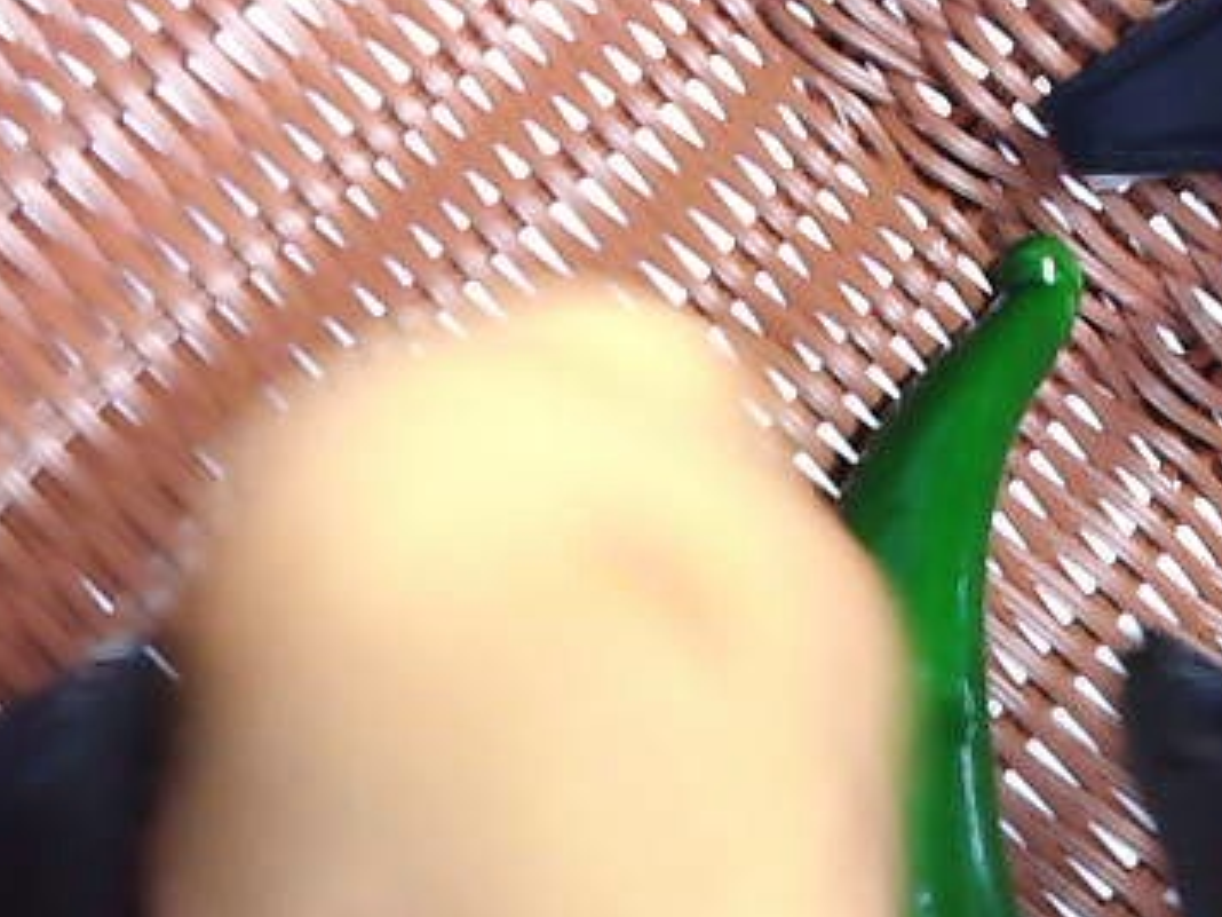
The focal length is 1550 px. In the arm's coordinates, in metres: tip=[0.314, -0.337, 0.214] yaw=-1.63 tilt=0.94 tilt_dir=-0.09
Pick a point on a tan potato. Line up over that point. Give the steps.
Tan potato: at (513, 750)
Spot straight below the gripper: (643, 688)
Gap right in the picture ≈ -0.009 m
Gap up in the picture ≈ -0.014 m
Picture right, in the arm's axes = (cos(yaw), sin(yaw)) = (cos(-1.63), sin(-1.63)) = (-0.059, -0.998)
Picture up, in the arm's axes = (-sin(yaw), cos(yaw)) = (0.998, -0.059)
Move = gap right · picture right + gap up · picture up = -0.009 · (-0.059, -0.998) + (-0.014) · (0.998, -0.059) = (-0.013, 0.010) m
New position = tip + move = (0.314, -0.337) + (-0.013, 0.010) = (0.301, -0.327) m
Distance to move = √((-0.013)² + 0.010²) = 0.016 m
Lined up to begin with (within 0.02 m)? 0.016 < 0.02, so yes
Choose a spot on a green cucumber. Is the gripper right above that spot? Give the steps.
Green cucumber: at (945, 685)
Spot straight below the gripper: (643, 688)
Gap right in the picture ≈ 0.030 m
Gap up in the picture ≈ 0.007 m
Picture right, in the arm's axes = (cos(yaw), sin(yaw)) = (cos(-1.63), sin(-1.63)) = (-0.059, -0.998)
Picture up, in the arm's axes = (-sin(yaw), cos(yaw)) = (0.998, -0.059)
Move = gap right · picture right + gap up · picture up = 0.030 · (-0.059, -0.998) + 0.007 · (0.998, -0.059) = (0.005, -0.030) m
New position = tip + move = (0.314, -0.337) + (0.005, -0.030) = (0.319, -0.367) m
Distance to move = √(0.005² + (-0.030)²) = 0.030 m
Lined up (within 0.02 m)? 0.030 ≥ 0.02, so no
